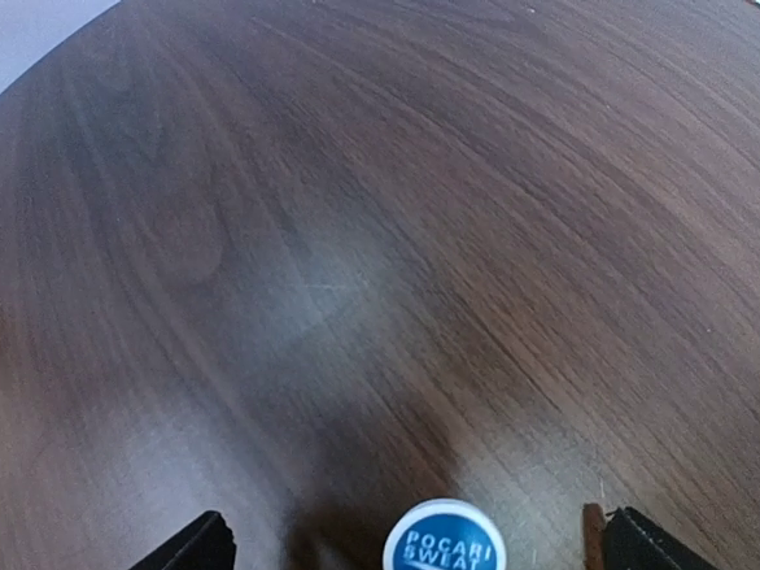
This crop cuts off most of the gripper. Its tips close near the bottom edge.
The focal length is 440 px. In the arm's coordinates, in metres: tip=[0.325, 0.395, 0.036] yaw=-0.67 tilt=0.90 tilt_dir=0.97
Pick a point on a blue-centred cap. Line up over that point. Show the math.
Blue-centred cap: pixel (445, 552)
Going straight down, the gripper lands at: (422, 543)
Error right in the picture ≈ 0.005 m
Error up in the picture ≈ -0.002 m
Picture right, in the arm's axes = (cos(yaw), sin(yaw)) = (cos(-0.67), sin(-0.67)) = (0.784, -0.621)
Picture up, in the arm's axes = (-sin(yaw), cos(yaw)) = (0.621, 0.784)
Move = error right × picture right + error up × picture up = 0.005 × (0.784, -0.621) + (-0.002) × (0.621, 0.784) = (0.003, -0.005) m
New position = tip + move = (0.325, 0.395) + (0.003, -0.005) = (0.328, 0.390) m
Length of the move = √(0.003² + (-0.005)²) = 0.006 m
Lined up already (within 0.02 m)? 0.006 < 0.02, so yes
